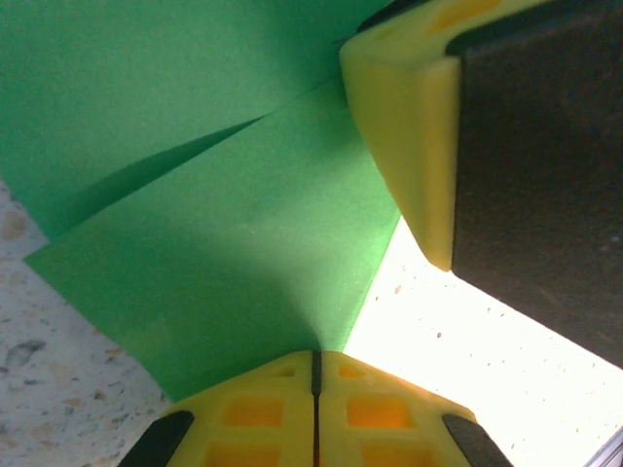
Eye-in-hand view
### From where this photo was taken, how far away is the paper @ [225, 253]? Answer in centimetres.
7.3 centimetres

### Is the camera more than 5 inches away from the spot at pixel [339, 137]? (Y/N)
N

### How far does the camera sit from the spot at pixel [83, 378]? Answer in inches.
2.7 inches

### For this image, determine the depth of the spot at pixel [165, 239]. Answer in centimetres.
6.7 centimetres

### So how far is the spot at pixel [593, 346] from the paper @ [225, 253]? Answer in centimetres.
6.1 centimetres

